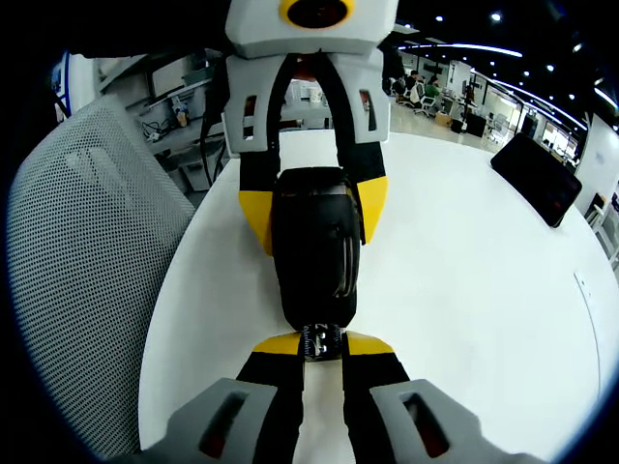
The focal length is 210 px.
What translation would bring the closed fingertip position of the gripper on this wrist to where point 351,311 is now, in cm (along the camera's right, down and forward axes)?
(1.5, -2.0, -1.6)

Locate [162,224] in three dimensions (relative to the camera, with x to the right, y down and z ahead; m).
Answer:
(-0.175, -0.014, 0.181)

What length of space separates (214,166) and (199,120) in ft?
1.06

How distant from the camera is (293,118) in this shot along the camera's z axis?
0.81 metres

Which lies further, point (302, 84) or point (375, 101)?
point (302, 84)

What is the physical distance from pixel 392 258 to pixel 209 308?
0.16 m

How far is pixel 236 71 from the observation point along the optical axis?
79mm

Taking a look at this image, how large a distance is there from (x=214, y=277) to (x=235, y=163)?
223 mm

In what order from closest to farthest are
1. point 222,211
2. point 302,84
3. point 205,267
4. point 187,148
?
point 205,267
point 222,211
point 302,84
point 187,148

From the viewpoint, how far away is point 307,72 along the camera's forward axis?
9.8cm

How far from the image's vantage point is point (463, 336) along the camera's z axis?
0.12 m

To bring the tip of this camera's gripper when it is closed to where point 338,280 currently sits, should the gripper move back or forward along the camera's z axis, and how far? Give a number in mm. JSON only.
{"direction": "back", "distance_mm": 28}

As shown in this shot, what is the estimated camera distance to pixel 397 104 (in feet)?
12.92

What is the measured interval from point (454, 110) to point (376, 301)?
500.9 centimetres

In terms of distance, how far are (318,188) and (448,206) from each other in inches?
8.27

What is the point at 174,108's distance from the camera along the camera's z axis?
32.61 inches

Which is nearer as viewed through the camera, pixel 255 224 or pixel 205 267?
pixel 255 224

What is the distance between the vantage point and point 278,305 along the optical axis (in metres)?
0.14

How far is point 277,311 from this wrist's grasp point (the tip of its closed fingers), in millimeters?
37

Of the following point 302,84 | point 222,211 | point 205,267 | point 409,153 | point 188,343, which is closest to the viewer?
point 188,343

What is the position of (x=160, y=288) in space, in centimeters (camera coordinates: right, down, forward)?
(-16.6, 5.4, 16.4)

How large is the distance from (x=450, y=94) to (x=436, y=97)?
1.201 feet

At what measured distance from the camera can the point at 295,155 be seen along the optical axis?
318 mm

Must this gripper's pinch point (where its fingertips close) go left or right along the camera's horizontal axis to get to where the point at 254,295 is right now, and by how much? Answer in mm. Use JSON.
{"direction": "left", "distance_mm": 53}

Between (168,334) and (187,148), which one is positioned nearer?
(168,334)

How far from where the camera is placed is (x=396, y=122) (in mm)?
2973

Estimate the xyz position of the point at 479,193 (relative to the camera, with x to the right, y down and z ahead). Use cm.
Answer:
(26.1, -7.1, 25.2)
